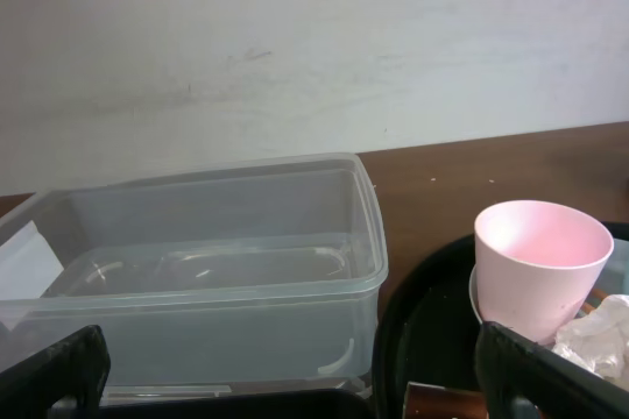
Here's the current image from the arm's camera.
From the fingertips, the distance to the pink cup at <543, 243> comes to 12 inches.
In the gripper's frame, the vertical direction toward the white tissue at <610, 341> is down.
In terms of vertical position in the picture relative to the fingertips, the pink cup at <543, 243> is further up.
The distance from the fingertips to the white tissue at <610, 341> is 10 inches.
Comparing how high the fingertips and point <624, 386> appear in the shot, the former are higher.
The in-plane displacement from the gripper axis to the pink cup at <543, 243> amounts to 8 inches to the right and 4 inches down.
